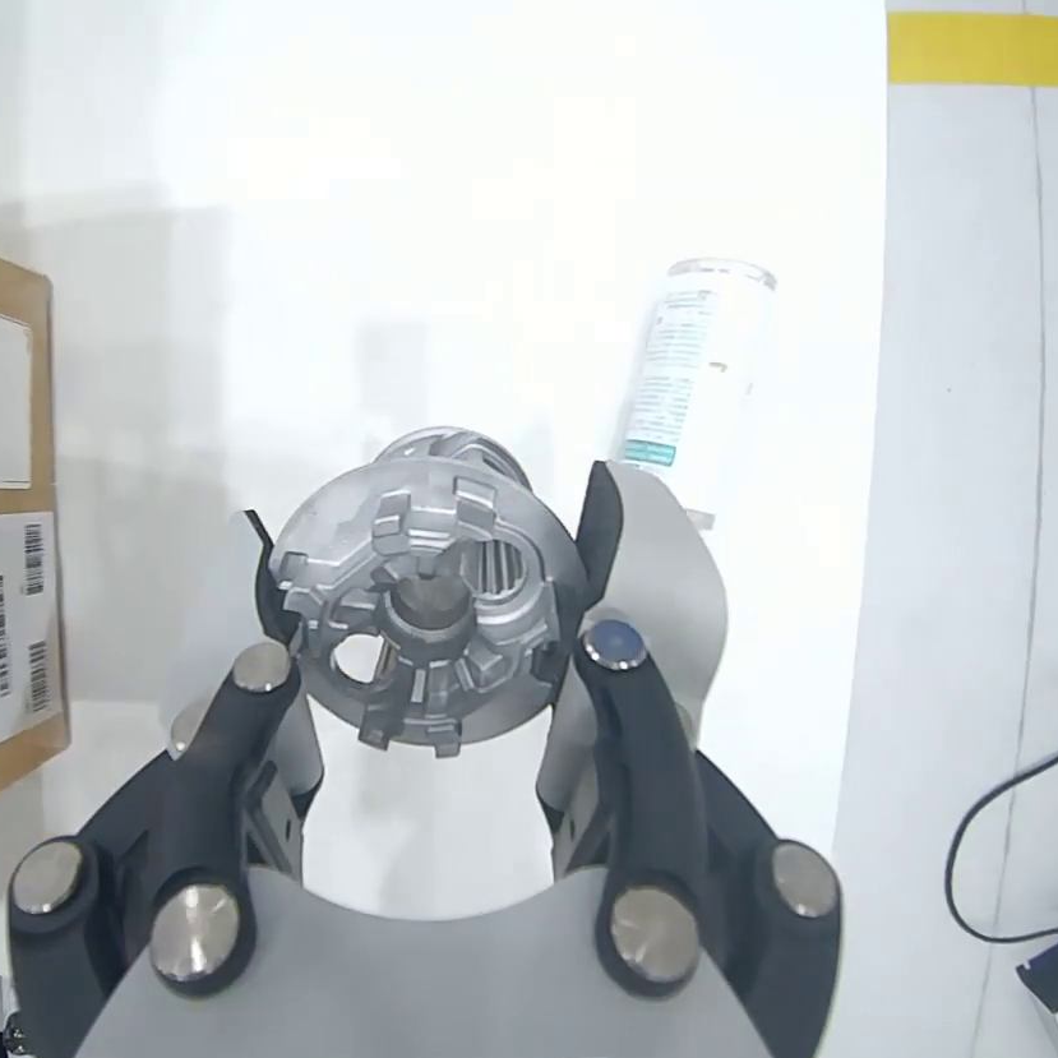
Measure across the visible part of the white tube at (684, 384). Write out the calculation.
Actual size ≈ 4.2 cm
Opposite edges: (631, 370), (744, 400)
Apparent size = √((744 - 631)² + (400 - 370)²) = 117 px
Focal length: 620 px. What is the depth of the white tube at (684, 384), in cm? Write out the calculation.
Distance = focal length · actual size / apparent size = 620 · 4.2 / 117 = 22.3 cm
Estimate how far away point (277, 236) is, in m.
0.267
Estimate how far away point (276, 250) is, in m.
0.267
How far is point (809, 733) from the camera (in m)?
0.255
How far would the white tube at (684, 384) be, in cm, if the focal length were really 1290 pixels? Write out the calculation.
Distance = focal length · actual size / apparent size = 1290 · 4.2 / 117 = 46.3 cm
